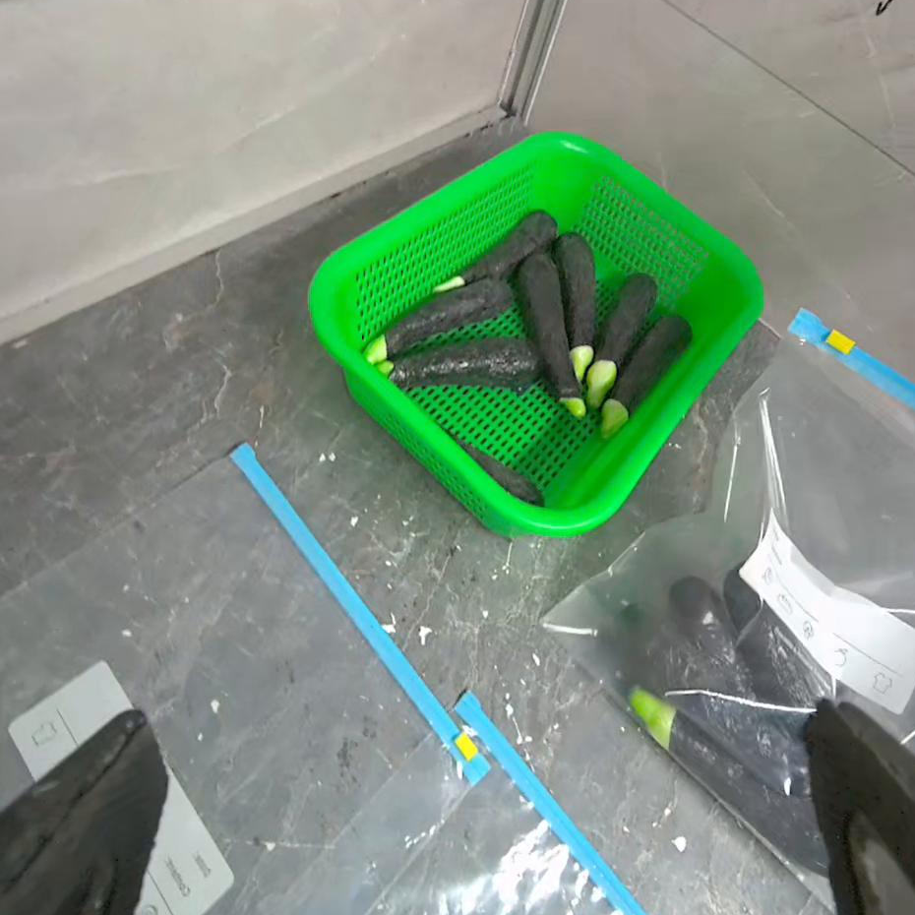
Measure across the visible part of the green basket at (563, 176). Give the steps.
True span ~ 26.4 cm
Opposite edges: (392, 218), (671, 431)
Span in the image = sqrt((671 - 392)**2 + (431 - 218)**2) = 351 px
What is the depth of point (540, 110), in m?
0.89
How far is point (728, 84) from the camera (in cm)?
71.8
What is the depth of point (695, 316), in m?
0.65
